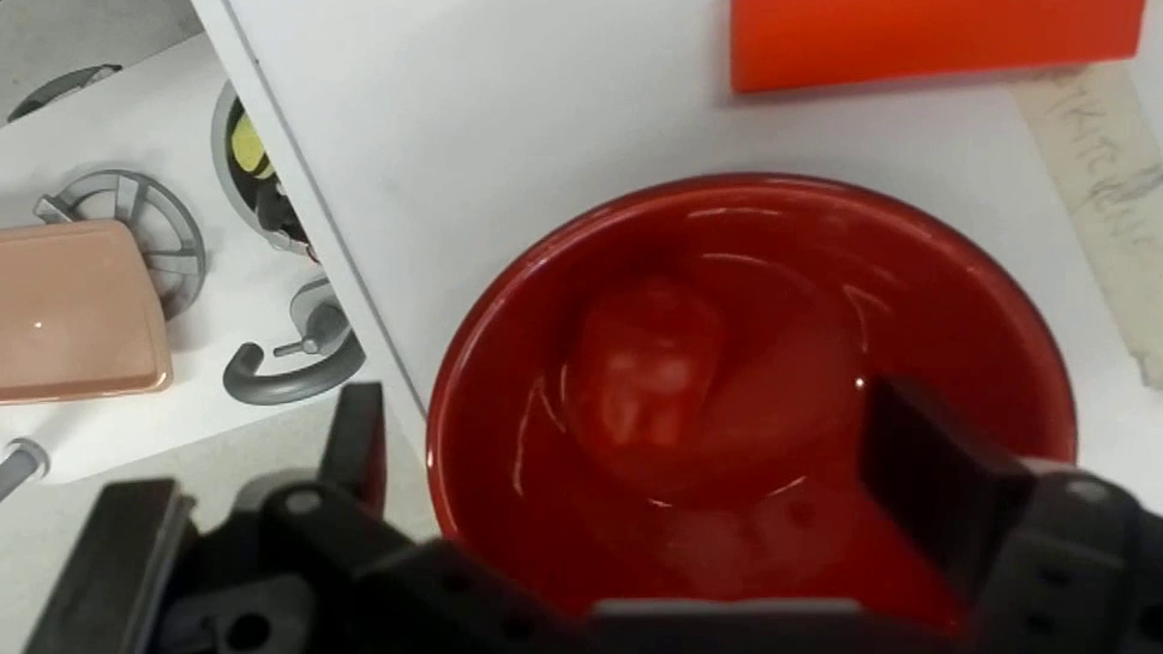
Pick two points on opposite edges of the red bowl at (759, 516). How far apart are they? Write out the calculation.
Physical span ≈ 15.0 cm
Opposite edges: (434, 383), (1074, 413)
Span in the image = √((1074 − 434)² + (413 − 383)²) = 641 px
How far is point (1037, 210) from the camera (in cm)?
24.1
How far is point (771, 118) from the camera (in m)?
0.244
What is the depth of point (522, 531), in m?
0.267
